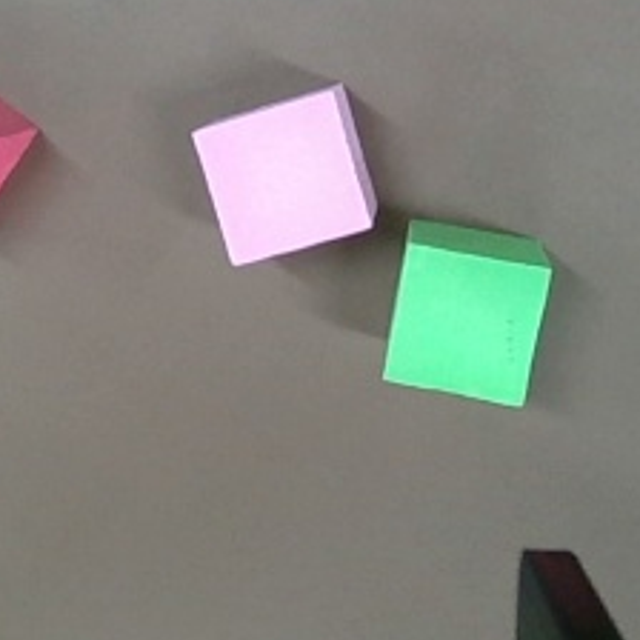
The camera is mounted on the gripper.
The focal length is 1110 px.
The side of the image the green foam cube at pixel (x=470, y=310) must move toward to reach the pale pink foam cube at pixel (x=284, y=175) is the left.
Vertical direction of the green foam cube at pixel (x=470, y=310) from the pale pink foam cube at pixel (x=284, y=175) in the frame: down
